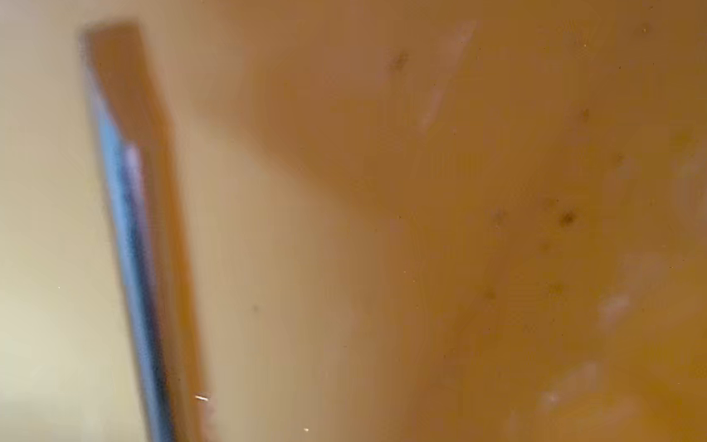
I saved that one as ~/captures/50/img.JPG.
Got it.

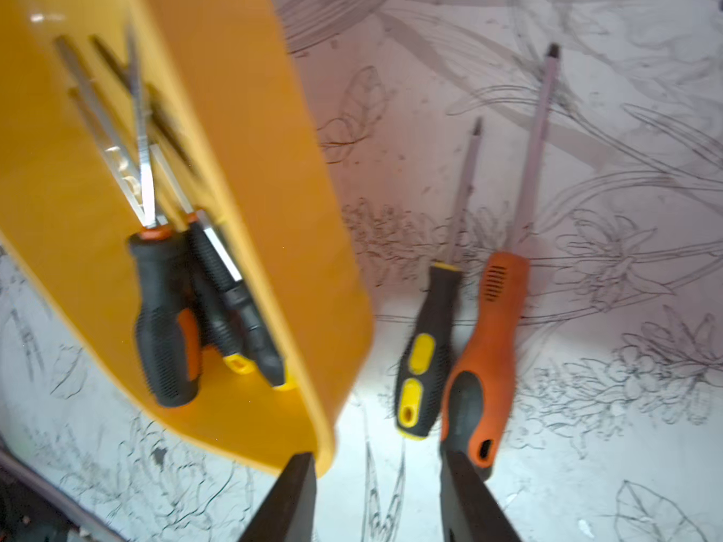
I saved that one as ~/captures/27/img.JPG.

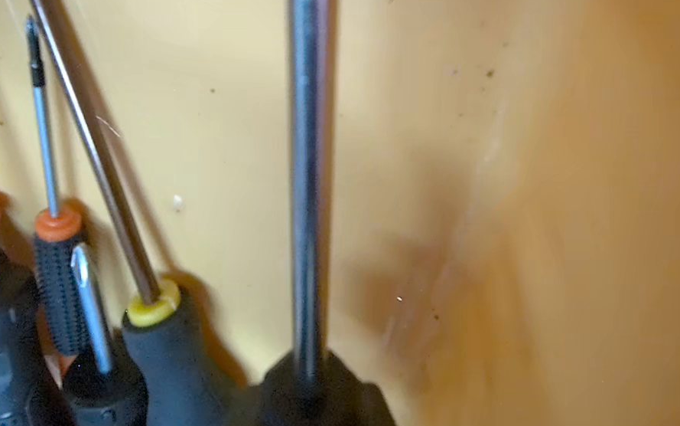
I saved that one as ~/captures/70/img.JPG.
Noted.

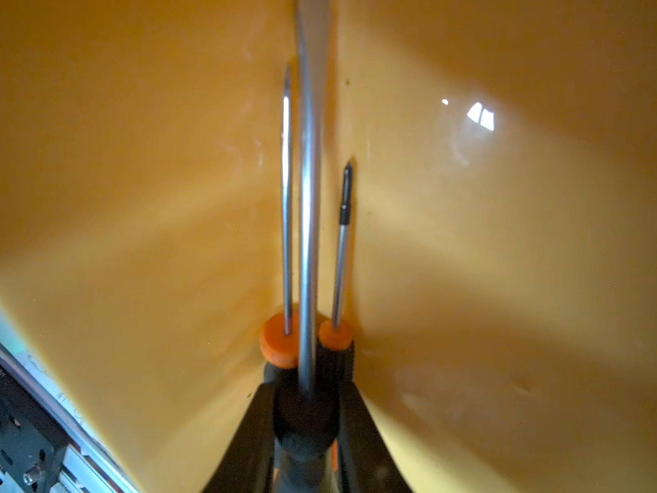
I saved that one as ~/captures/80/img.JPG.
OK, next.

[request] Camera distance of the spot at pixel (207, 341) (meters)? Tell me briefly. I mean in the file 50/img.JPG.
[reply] The depth of the spot at pixel (207, 341) is 0.072 m.
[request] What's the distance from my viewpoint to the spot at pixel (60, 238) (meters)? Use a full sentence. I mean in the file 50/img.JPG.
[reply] The z-distance from the camera to the spot at pixel (60, 238) is 0.061 m.
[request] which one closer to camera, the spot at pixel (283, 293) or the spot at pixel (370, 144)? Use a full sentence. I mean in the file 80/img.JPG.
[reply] Of the spot at pixel (283, 293) and the spot at pixel (370, 144), the shallower in depth is the spot at pixel (370, 144).
